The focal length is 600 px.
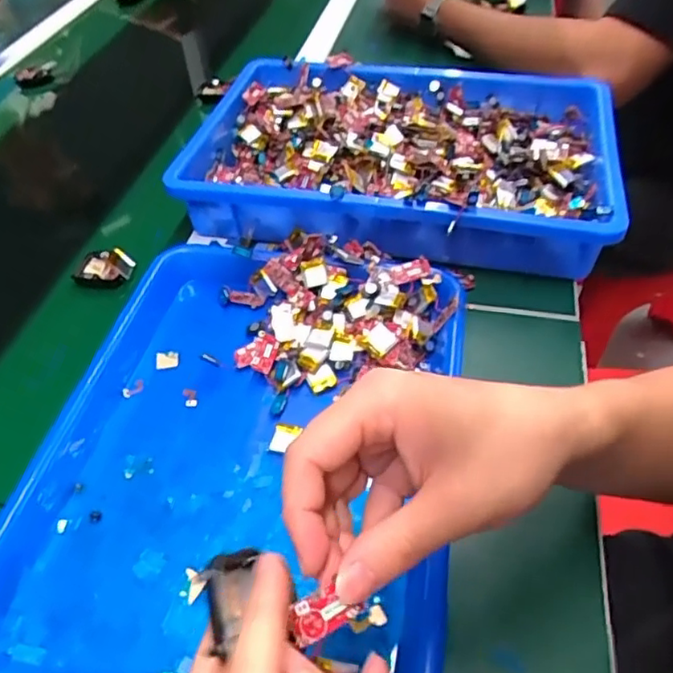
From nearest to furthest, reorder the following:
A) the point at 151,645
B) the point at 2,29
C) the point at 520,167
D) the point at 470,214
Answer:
the point at 151,645 → the point at 470,214 → the point at 520,167 → the point at 2,29

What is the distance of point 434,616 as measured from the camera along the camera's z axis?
1.037ft

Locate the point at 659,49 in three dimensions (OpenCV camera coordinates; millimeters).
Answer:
(321, -285, 598)

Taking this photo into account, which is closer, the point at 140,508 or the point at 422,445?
the point at 422,445

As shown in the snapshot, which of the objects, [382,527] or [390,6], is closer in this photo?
[382,527]

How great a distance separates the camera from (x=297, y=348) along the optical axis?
17.37 inches

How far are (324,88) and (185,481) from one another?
435 millimetres

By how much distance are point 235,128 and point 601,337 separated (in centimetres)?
73.3

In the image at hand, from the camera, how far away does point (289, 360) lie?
42.3 centimetres

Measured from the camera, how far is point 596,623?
13.72 inches

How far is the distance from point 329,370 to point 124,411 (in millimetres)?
146

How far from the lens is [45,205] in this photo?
1297mm

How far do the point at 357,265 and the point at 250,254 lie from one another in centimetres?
8.5

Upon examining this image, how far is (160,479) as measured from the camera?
0.379 m

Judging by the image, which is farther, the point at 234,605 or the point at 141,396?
the point at 141,396

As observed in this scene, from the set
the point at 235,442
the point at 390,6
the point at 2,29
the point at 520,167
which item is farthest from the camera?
the point at 2,29

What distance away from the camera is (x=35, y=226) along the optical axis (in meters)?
1.301

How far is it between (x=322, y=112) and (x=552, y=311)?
0.309 meters

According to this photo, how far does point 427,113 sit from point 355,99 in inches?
3.03

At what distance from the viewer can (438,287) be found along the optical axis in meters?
0.460

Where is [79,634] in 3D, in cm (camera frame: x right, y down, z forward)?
(-13.5, 15.7, 31.6)

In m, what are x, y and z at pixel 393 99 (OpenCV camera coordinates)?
(0.058, -0.242, 0.613)

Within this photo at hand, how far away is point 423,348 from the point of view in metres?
0.436
